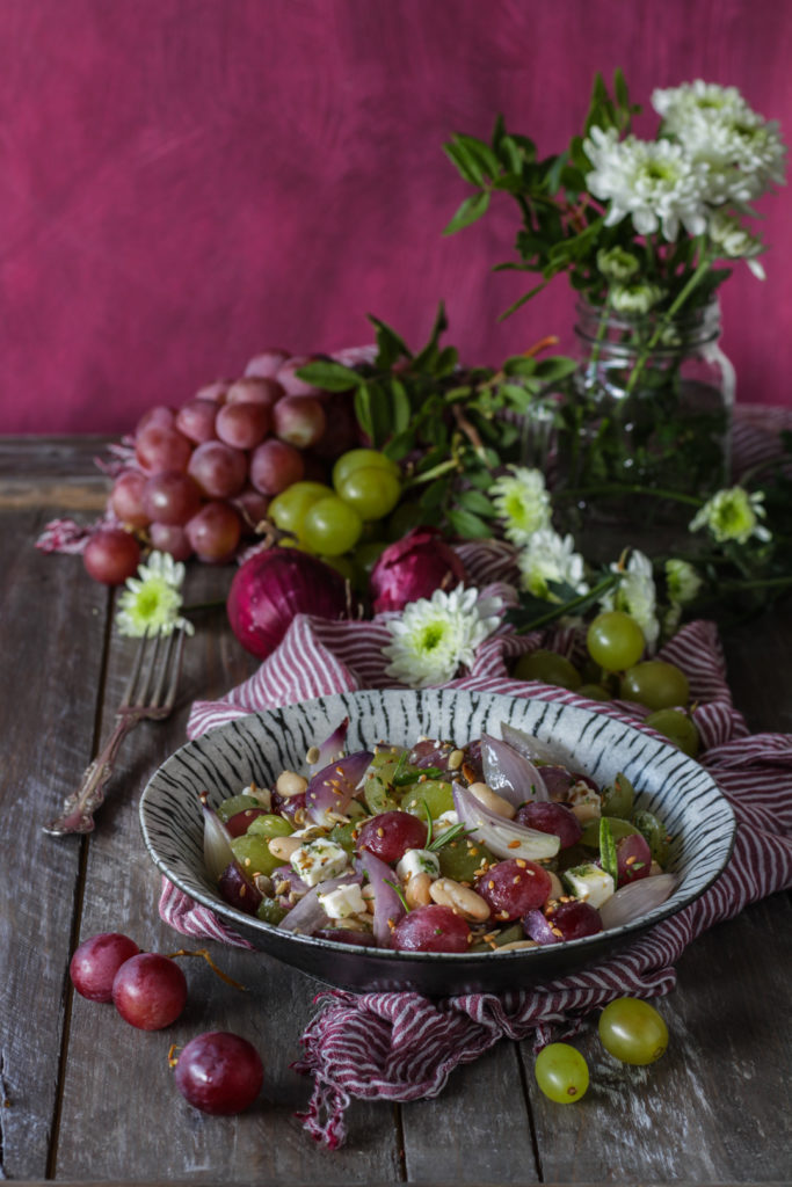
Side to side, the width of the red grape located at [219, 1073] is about 2.5 cm.
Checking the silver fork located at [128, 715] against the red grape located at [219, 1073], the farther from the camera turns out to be the silver fork.
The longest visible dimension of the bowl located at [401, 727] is 20.0 cm.
